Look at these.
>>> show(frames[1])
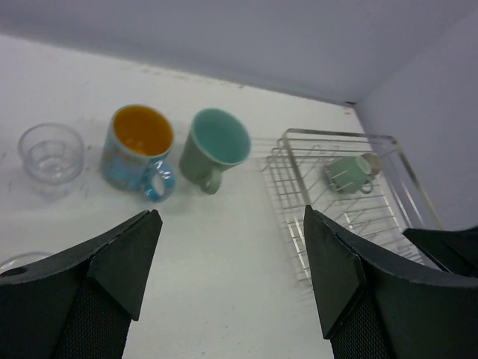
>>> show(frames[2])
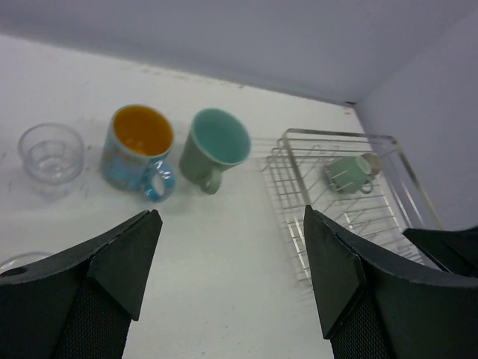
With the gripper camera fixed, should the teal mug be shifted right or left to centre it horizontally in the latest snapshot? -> left
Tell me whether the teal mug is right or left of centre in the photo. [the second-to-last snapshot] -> right
